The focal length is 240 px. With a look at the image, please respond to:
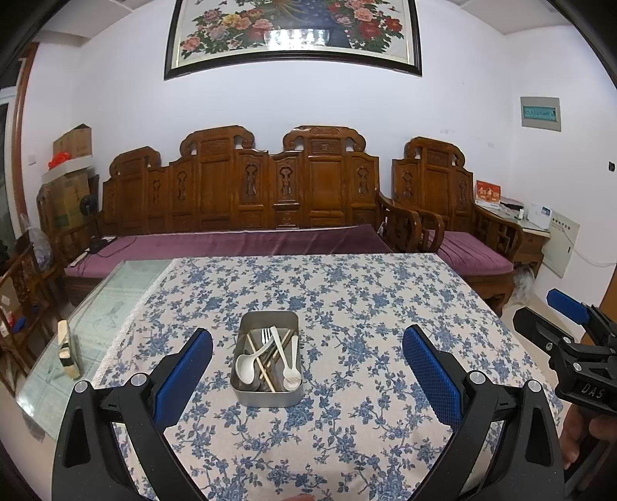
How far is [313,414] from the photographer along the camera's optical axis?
1.127ft

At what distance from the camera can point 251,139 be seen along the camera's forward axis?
133.3cm

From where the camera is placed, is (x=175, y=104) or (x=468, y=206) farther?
(x=468, y=206)

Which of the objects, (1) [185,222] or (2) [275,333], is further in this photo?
(1) [185,222]

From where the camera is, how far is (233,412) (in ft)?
1.11

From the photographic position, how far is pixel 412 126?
133.8 centimetres

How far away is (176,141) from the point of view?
4.286ft

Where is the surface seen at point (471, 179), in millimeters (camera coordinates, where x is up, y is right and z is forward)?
(641, 1258, 1427)

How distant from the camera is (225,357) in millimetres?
451

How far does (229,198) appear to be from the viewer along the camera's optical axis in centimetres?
141.9

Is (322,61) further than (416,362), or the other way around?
(322,61)

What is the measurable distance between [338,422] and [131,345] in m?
0.50

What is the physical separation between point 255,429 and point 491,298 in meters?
1.46

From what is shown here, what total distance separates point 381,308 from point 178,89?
5.909 feet

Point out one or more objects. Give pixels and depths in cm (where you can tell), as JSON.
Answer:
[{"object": "fork", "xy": [266, 337], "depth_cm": 49.3}, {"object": "metal tin", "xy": [267, 397], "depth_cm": 33.5}, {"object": "carved wooden sofa", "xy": [239, 192], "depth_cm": 141.5}, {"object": "framed flower painting", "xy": [292, 34]}, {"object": "white spoon", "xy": [246, 367], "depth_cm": 40.6}]

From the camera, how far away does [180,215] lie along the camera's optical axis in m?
1.42

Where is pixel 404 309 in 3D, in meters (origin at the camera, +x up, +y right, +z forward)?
(-0.128, 0.261, 0.599)

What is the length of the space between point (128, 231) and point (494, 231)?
8.651 ft
